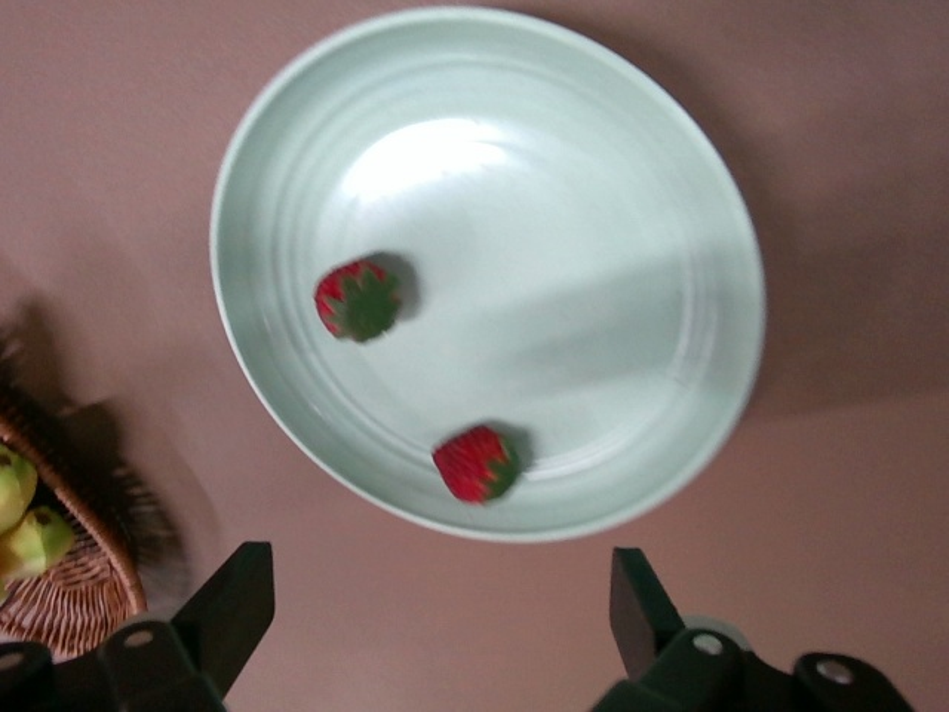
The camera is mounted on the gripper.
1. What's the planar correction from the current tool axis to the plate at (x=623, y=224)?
To aim the arm at the plate at (x=623, y=224), jog it 2 inches to the right and 4 inches up.
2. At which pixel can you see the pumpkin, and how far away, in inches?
I don't see the pumpkin anywhere in the frame.
